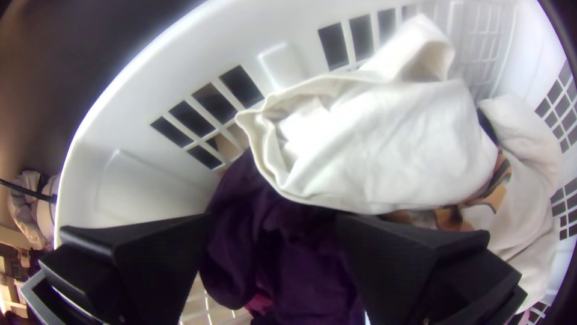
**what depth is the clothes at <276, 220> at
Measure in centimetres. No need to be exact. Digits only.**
13

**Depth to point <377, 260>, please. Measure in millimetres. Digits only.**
67

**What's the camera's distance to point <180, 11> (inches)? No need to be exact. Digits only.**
3

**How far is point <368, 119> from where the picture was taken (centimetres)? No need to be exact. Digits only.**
10

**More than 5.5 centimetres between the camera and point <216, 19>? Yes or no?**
Yes

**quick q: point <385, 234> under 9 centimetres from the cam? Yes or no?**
Yes

